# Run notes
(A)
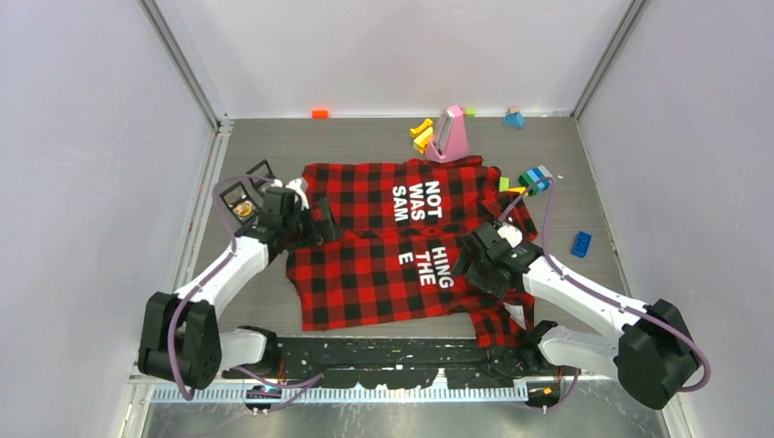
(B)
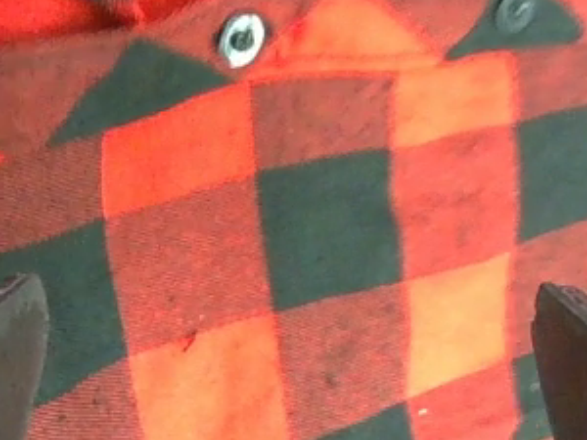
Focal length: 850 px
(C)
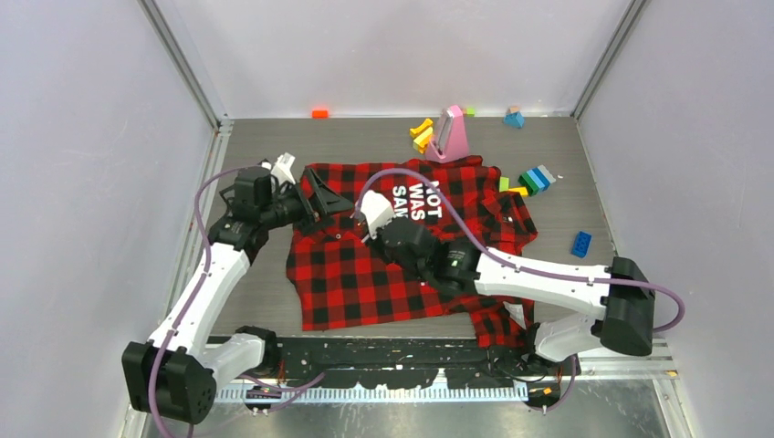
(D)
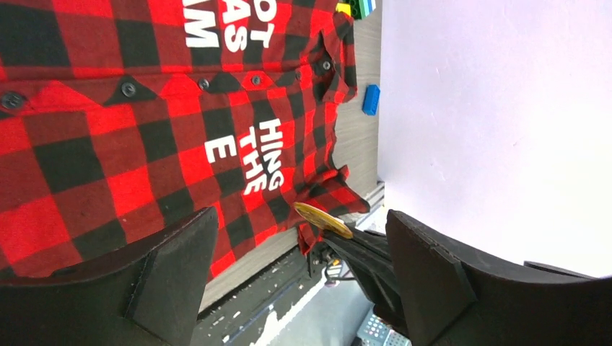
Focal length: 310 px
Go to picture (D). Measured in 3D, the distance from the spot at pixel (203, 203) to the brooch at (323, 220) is 0.21 metres.
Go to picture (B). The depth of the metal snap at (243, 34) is 0.20 metres.
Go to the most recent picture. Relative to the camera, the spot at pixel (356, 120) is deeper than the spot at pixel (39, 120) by 0.47 metres.
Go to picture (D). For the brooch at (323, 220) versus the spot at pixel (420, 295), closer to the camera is the spot at pixel (420, 295).
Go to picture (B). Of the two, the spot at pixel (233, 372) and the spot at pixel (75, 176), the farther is the spot at pixel (233, 372).
